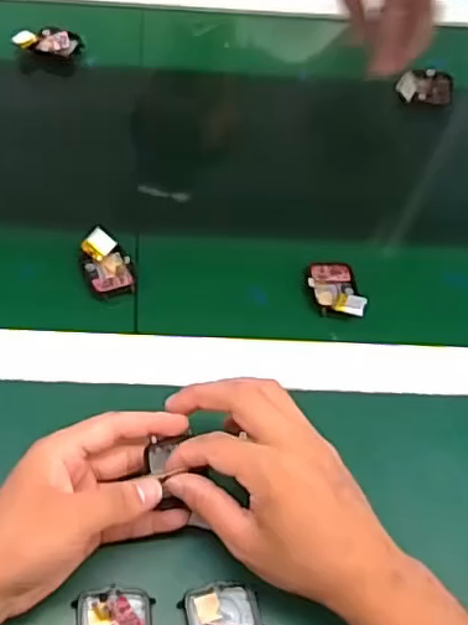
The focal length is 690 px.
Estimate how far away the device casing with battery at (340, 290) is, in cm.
52.7
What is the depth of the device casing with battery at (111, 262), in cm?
53.3
